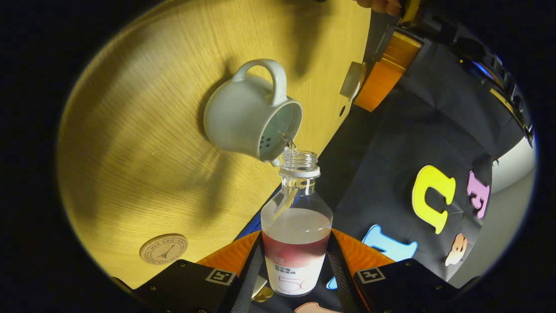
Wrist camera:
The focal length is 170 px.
<question>What distance separates the surface at <357, 278> from the camera in centimetres?</question>
<answer>Approx. 5 cm</answer>
<question>which one is more distant the surface at <298, 227> or the surface at <391, 216></question>
<answer>The surface at <391, 216></answer>
<question>Which one's further back, the surface at <343, 231> or the surface at <362, 148>?</question>
<answer>The surface at <362, 148></answer>
<question>I'd like the distance from the camera to the surface at <424, 159>. (in centimetres)</question>
<answer>Approx. 49 cm</answer>
